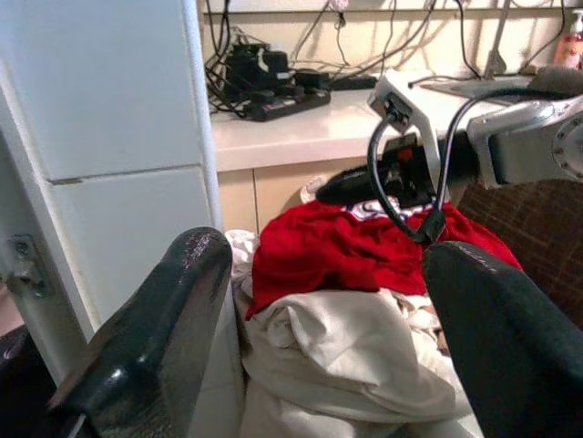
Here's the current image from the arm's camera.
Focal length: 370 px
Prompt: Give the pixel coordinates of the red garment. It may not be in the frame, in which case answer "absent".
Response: (338, 243)

